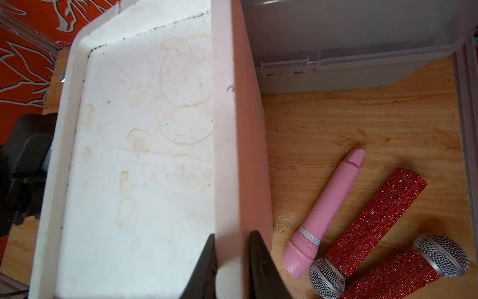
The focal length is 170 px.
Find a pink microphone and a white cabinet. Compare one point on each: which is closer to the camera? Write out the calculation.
Pink microphone: pixel (325, 214), depth ≈ 28.3 cm
White cabinet: pixel (145, 155), depth ≈ 13.7 cm
Depths: 13.7 < 28.3
Closer: white cabinet
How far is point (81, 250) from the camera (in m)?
0.139
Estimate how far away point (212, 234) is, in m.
0.089
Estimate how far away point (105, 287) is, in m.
0.127
